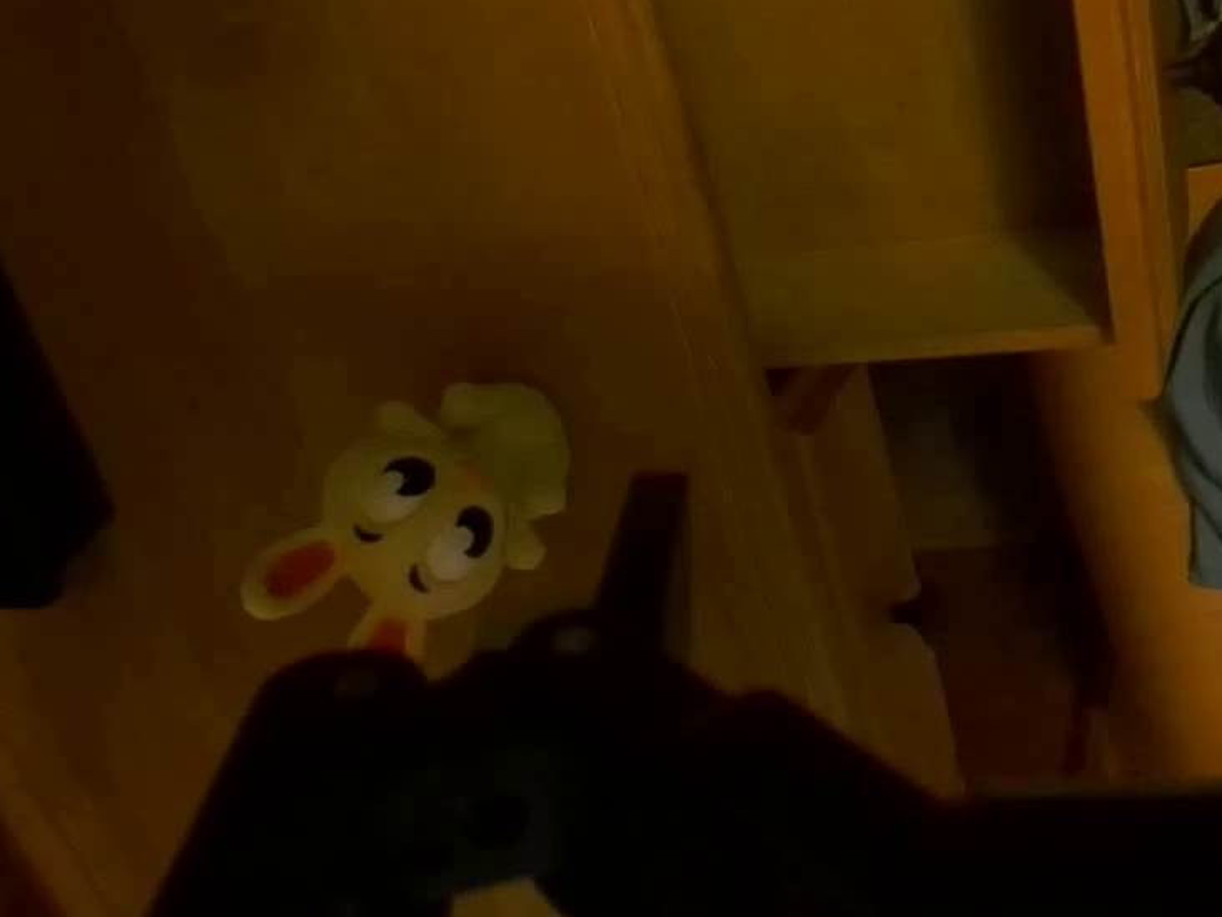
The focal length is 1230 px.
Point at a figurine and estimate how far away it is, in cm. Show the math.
Position in the image: (436, 508)
Edge pixels: (338, 456), (496, 585)
Span in the image = √((496 − 338)² + (585 − 456)²) = 204 px
Physical span ≈ 6.0 cm
Distance from the camera = focal length × physical span / span in the image = 1230 × 6.0 / 204 = 36.2 cm
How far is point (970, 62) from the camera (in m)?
0.489
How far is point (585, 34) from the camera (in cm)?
36.6
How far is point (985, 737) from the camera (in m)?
0.980
